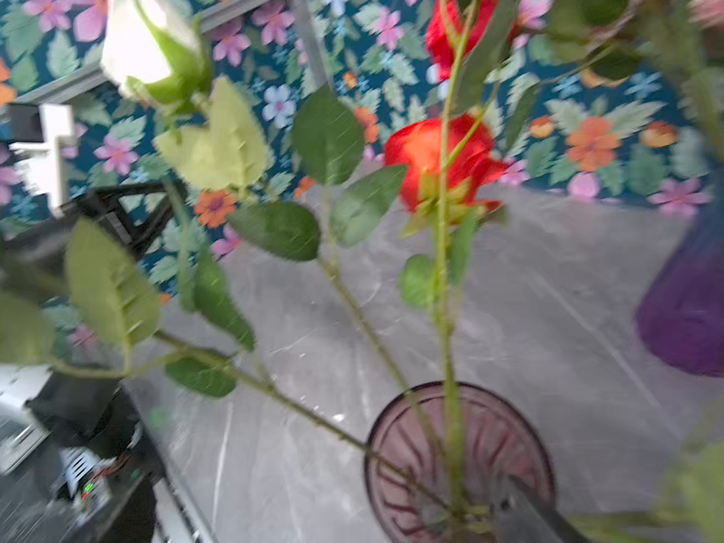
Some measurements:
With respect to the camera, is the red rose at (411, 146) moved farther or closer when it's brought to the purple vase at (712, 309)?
farther

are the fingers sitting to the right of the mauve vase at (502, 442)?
no

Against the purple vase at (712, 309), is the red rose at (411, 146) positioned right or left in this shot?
left

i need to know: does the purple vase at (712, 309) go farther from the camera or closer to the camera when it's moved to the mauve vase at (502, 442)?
closer

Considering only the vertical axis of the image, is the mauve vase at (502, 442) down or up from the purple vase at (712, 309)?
down

